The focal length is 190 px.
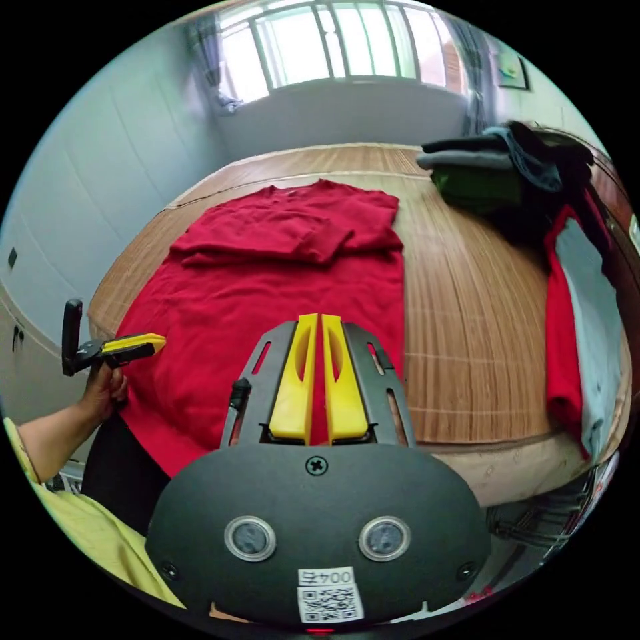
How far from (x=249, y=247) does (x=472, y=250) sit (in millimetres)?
537

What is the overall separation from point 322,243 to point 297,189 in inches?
16.56

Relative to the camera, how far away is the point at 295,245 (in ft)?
1.19

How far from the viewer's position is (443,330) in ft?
0.88

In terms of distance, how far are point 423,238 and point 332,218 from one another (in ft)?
0.77

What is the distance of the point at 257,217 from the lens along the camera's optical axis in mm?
489

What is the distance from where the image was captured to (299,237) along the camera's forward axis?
1.241ft

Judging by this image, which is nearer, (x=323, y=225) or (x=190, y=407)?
(x=190, y=407)

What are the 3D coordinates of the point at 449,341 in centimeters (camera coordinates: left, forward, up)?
(-20.1, 25.7, -2.4)

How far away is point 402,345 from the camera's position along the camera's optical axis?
0.26 m

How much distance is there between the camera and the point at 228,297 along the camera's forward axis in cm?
35.3

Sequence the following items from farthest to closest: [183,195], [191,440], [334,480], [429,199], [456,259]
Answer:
[183,195] → [429,199] → [456,259] → [191,440] → [334,480]

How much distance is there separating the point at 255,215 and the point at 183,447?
0.62 m

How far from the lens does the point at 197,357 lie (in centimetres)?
29.3

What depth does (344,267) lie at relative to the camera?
0.35m

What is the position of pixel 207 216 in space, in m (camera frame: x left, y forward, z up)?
(0.447, 0.571, 0.425)

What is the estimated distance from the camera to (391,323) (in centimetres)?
28.2

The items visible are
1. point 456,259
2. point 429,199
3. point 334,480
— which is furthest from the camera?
point 429,199

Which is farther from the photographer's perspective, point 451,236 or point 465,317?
point 451,236

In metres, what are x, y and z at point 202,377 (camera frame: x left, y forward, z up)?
(0.205, 0.272, -0.087)

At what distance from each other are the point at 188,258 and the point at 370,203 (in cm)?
54.8

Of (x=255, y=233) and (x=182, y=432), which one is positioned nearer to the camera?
(x=182, y=432)

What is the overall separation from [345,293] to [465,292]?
0.24 metres
